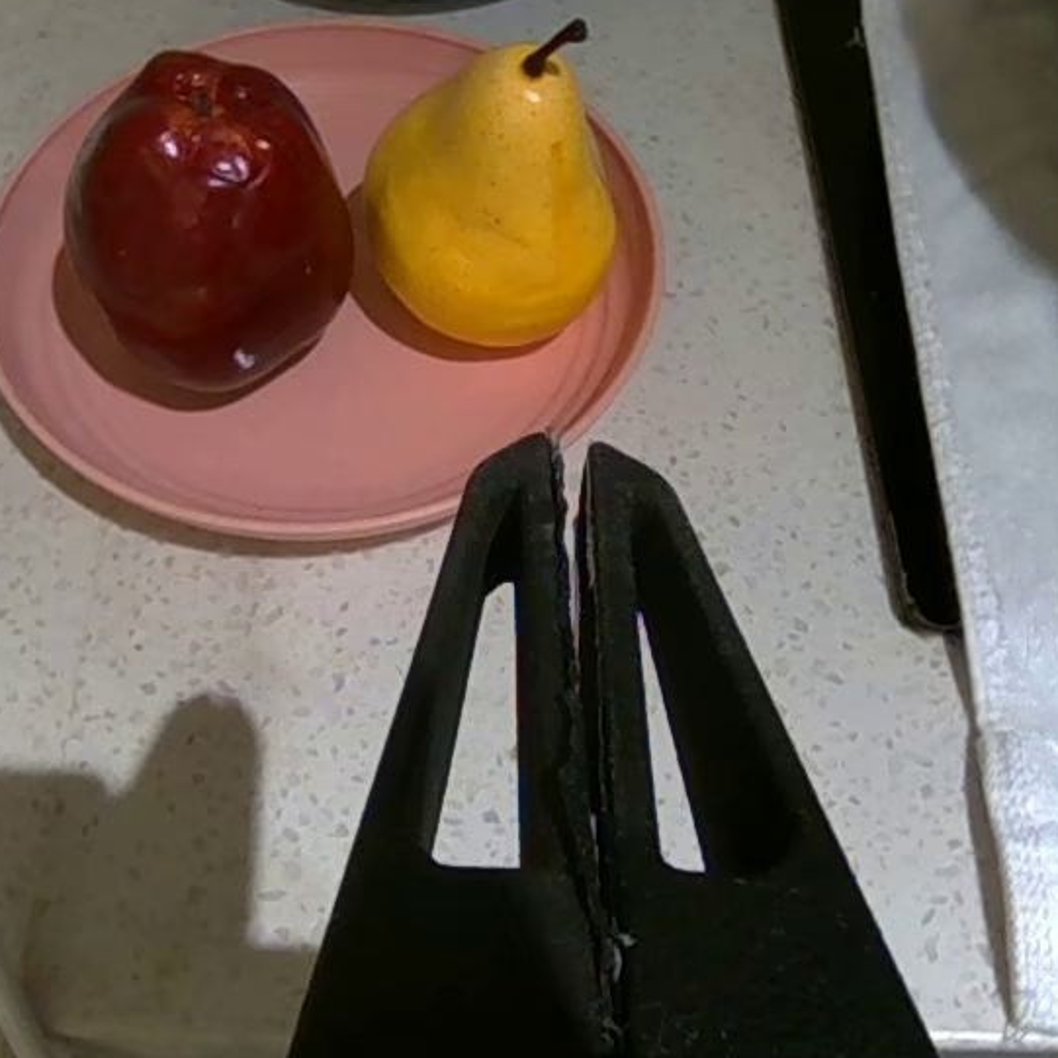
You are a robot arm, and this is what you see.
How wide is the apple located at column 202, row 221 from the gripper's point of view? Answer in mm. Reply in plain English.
The apple located at column 202, row 221 measures 71 mm across.

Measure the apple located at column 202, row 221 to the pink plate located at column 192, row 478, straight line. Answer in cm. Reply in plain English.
The apple located at column 202, row 221 and the pink plate located at column 192, row 478 sit about 6.8 cm from each other.

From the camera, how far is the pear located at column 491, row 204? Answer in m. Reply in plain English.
Relative to the camera, the pear located at column 491, row 204 sits at a depth of 0.321 m.

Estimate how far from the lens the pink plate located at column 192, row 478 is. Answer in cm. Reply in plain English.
Measured from the camera, the pink plate located at column 192, row 478 is 33.5 cm away.

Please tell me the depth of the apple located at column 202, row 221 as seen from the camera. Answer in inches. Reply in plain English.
The apple located at column 202, row 221 lies at roughly 12.0 in from the camera.

